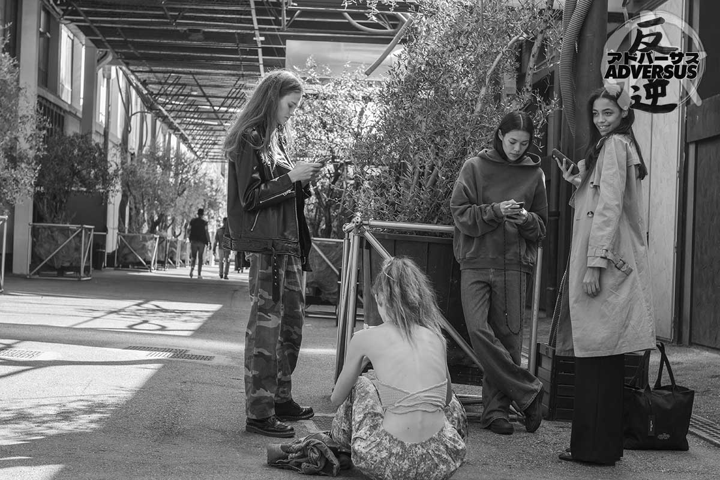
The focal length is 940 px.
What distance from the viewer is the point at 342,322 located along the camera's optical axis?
5910 millimetres

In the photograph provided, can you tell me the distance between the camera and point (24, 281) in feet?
58.4

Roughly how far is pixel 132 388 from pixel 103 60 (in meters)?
24.7

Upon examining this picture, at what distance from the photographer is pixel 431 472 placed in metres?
3.66

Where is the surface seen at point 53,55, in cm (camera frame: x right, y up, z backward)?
(-818, 492, -2502)

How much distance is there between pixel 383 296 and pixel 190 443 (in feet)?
4.19

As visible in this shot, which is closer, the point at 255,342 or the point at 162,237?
the point at 255,342

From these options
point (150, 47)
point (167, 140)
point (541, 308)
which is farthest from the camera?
point (167, 140)

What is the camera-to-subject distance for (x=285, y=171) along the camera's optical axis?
4.98 meters

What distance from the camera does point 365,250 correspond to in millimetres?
5750

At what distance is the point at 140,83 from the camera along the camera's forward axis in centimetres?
3544

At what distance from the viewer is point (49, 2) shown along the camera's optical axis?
72.0 feet

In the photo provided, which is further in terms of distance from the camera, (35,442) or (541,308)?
(541,308)

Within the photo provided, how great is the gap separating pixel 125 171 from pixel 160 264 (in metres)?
3.59

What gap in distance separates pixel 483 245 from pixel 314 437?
169 cm

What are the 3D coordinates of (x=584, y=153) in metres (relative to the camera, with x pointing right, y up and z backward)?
(1.13, 0.44, -4.73)

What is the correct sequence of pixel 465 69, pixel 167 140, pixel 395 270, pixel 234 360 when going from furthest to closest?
1. pixel 167 140
2. pixel 234 360
3. pixel 465 69
4. pixel 395 270

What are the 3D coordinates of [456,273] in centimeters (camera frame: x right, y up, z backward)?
(59, -20, -568)

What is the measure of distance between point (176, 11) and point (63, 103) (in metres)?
5.21

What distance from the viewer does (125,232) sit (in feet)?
105

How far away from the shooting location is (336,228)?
594 inches

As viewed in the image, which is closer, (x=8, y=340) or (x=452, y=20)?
(x=452, y=20)

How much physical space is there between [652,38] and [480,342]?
7.34m
